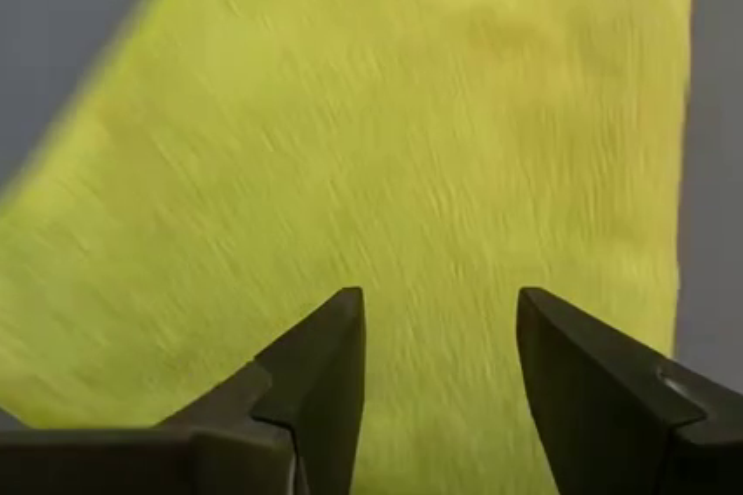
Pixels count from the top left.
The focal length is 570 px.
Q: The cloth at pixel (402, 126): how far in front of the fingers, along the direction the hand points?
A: It's 2.2 in.
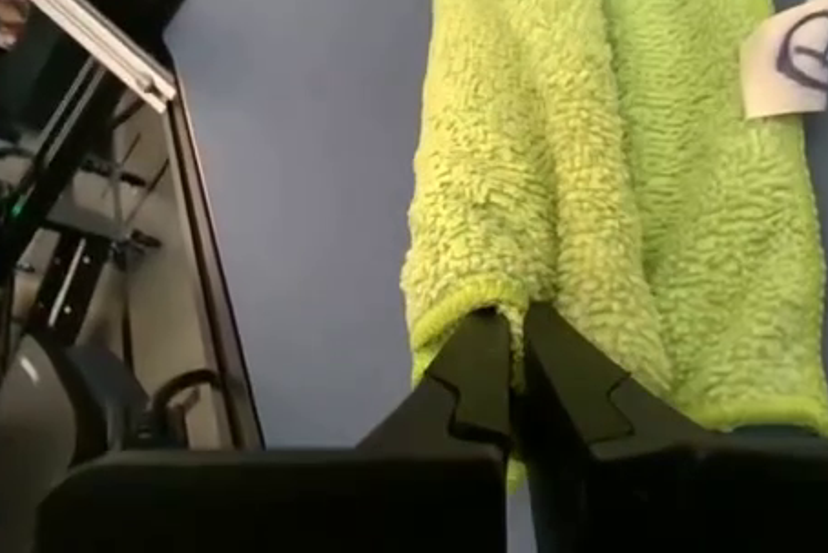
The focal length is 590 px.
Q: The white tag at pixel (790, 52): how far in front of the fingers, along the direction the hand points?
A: It's 1.4 in.
